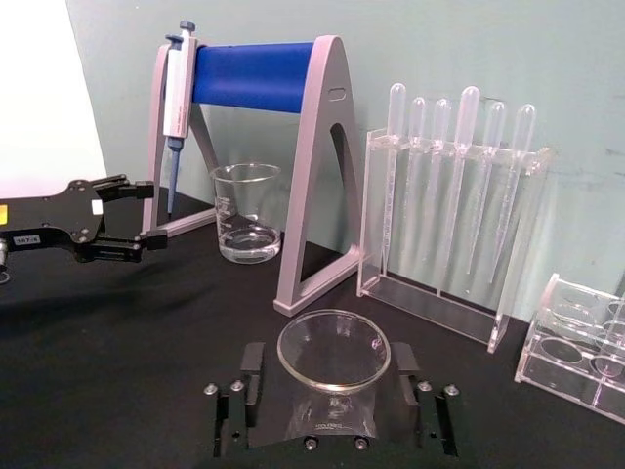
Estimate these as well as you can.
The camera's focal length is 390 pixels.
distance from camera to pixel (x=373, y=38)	413 mm.
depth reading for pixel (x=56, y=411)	301 mm.
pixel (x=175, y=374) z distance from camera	336 mm.
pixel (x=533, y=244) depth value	374 mm.
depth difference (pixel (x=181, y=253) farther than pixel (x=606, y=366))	218 mm.
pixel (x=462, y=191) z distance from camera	393 mm.
